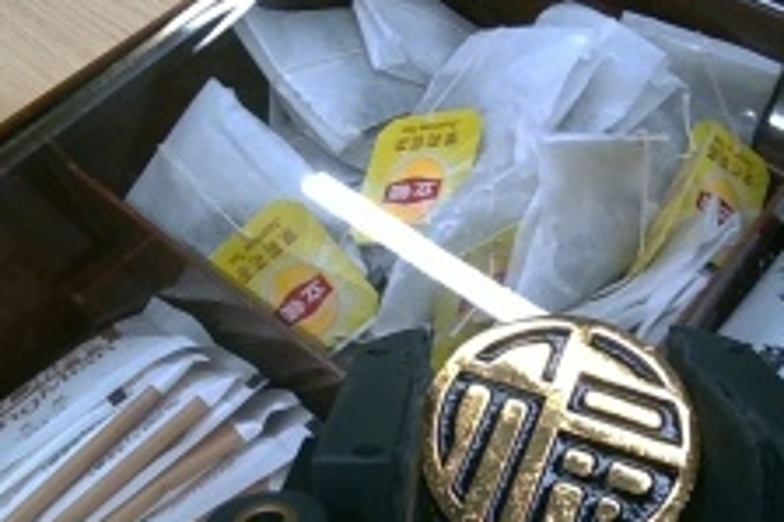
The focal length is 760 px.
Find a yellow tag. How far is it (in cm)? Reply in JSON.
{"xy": [425, 155], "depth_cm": 16.3}
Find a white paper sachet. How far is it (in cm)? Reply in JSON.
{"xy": [344, 96], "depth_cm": 17.4}
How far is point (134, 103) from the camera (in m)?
0.16
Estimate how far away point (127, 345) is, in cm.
15.7
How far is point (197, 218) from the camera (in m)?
0.17
